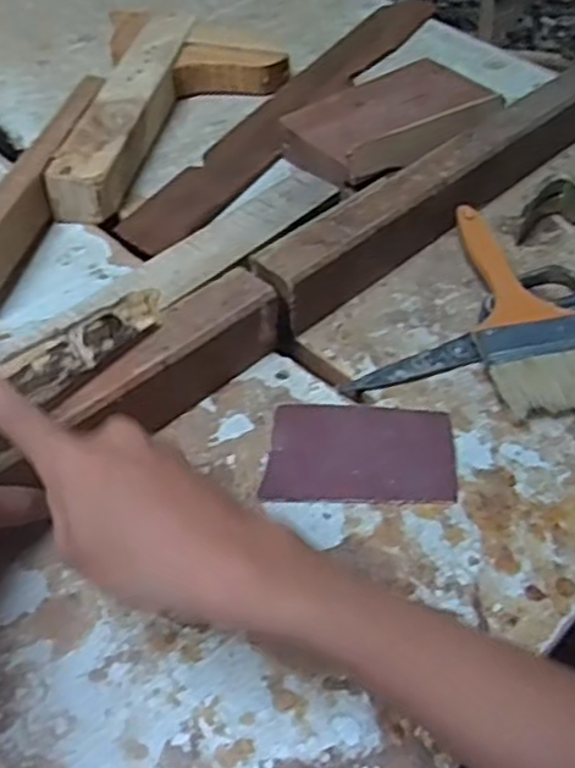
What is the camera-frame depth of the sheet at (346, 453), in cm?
44.6
